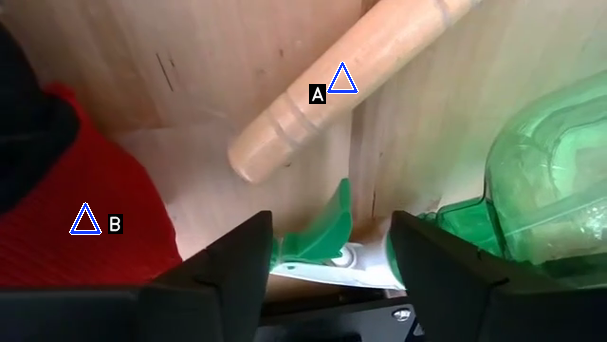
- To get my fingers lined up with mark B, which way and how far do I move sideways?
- left by 6cm
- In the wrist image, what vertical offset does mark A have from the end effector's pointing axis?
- up by 5cm
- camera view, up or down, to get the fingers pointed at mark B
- up
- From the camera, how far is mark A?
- around 8cm
